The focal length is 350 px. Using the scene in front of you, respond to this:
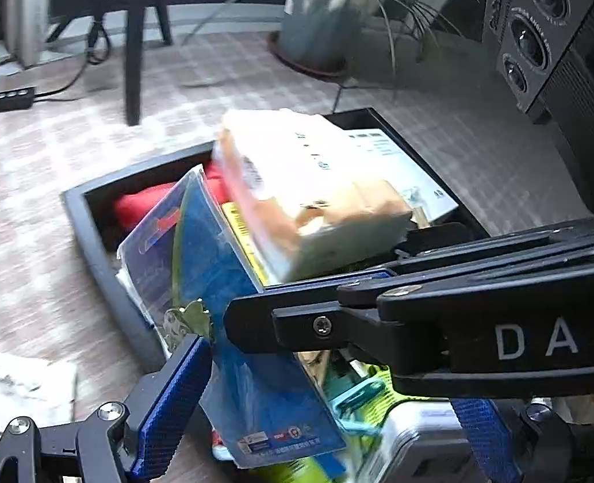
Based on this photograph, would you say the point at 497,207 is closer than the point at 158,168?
No

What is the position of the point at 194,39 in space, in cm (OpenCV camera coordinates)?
(-15.0, -28.3, 42.6)

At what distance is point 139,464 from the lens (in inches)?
2.49

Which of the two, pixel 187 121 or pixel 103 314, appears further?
pixel 187 121

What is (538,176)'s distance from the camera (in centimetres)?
63.2

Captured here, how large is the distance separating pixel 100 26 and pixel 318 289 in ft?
1.134

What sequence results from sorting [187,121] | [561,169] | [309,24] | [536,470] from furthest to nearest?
[561,169] > [309,24] > [187,121] > [536,470]

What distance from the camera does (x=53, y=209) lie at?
22.9cm

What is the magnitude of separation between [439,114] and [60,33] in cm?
61.0

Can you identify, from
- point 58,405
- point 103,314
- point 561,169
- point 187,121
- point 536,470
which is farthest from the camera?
point 561,169

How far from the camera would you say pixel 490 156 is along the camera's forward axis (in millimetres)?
563

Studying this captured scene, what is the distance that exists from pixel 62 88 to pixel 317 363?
0.362 meters

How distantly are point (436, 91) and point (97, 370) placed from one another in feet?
2.353

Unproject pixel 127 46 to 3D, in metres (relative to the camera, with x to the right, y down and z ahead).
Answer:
(-0.162, -0.180, 0.267)

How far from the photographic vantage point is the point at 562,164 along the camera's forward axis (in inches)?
31.33

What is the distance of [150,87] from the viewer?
34.1cm

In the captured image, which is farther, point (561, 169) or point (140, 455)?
point (561, 169)

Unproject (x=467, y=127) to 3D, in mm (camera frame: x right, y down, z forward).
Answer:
(320, -218, 591)

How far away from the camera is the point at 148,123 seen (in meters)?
0.310

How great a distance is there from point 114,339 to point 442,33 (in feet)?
3.862

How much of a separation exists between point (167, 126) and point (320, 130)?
0.570 ft

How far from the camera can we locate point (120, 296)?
17.4 cm

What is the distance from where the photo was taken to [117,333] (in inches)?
8.06
